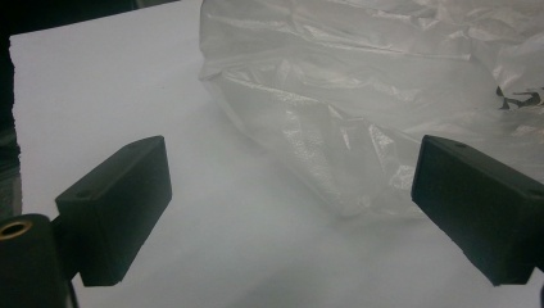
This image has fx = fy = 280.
**Question:** What is the depth value of the bag @ (358, 96) (mm)?
**Answer:** 148mm

**Question:** What is the depth value of the surface at (516, 105) (mm)?
**Answer:** 157mm

**Question:** What is the depth value of the surface at (438, 265) (mm)?
**Answer:** 132mm

**Question:** What is the depth value of the surface at (141, 261) (mm)?
**Answer:** 136mm

**Question:** What is the depth value of the surface at (54, 72) (mm)?
**Answer:** 269mm

**Question:** What is the depth value of the surface at (366, 232) (mm)?
**Answer:** 145mm

**Question:** Please give distance of the bag @ (358, 96) from the surface at (334, 44). (Unit: mm)
**Answer:** 30mm

**Question:** I want to know how far the surface at (334, 44) is from the camera. (Unit: mm)
**Answer:** 139mm

